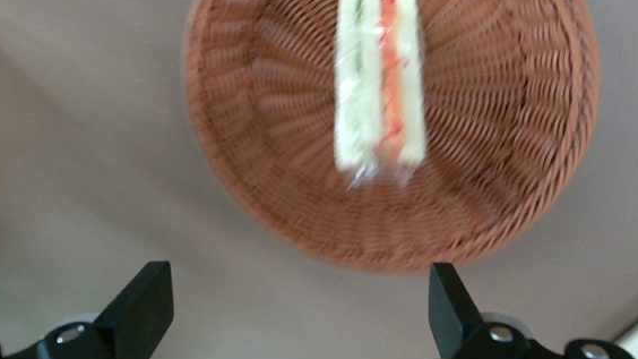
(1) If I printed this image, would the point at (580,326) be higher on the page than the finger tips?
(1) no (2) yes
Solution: 1
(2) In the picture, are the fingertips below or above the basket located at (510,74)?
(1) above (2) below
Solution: 2
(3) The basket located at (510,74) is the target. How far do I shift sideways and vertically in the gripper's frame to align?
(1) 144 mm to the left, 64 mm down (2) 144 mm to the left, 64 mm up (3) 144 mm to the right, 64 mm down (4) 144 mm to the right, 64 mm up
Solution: 4
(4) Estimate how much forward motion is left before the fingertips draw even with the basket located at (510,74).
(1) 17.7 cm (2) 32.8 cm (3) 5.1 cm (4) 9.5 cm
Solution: 1
